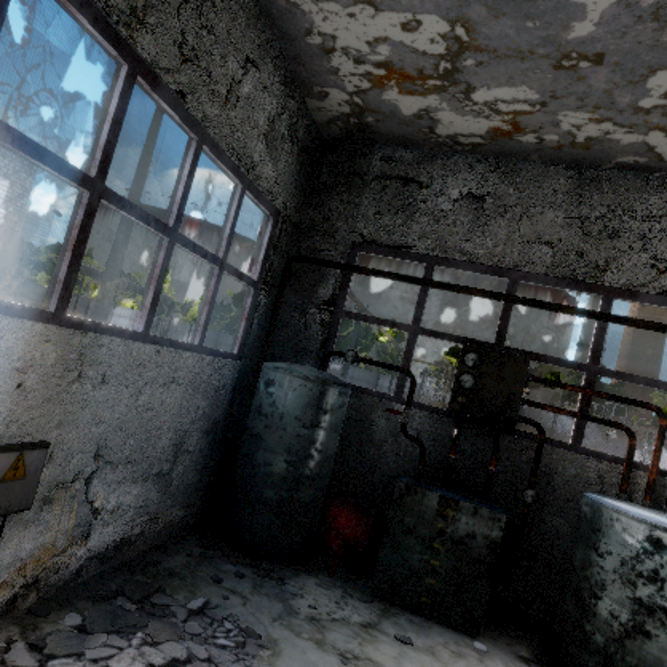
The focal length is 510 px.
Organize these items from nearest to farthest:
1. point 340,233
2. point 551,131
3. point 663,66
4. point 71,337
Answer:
1. point 71,337
2. point 663,66
3. point 551,131
4. point 340,233

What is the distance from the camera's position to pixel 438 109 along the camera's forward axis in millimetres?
7548

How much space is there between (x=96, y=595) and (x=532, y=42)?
752cm

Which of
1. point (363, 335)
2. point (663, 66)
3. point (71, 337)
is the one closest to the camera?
point (71, 337)

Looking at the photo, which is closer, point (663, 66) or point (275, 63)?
point (663, 66)

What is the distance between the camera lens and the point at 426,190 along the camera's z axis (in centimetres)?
877

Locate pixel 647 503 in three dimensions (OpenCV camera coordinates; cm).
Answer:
(411, 224, 738)

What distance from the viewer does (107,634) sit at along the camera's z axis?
14.7 ft

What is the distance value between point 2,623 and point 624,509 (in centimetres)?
660

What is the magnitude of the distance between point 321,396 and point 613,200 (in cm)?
532

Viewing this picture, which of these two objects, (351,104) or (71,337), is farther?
(351,104)

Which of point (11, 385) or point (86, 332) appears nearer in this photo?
point (11, 385)

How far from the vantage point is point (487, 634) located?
23.6ft

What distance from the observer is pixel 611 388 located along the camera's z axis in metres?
42.8

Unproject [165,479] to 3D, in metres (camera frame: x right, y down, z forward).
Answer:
(-2.22, 1.89, 6.51)

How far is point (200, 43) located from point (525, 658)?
8.17 m

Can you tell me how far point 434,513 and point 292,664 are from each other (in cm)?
285

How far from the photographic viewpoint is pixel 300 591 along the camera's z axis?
668 cm

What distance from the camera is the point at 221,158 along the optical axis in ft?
19.9

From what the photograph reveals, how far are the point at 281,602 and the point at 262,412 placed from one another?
2454 mm

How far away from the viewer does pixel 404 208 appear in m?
8.80

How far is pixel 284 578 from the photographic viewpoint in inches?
272

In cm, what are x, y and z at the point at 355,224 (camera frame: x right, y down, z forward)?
(33, -193, 896)
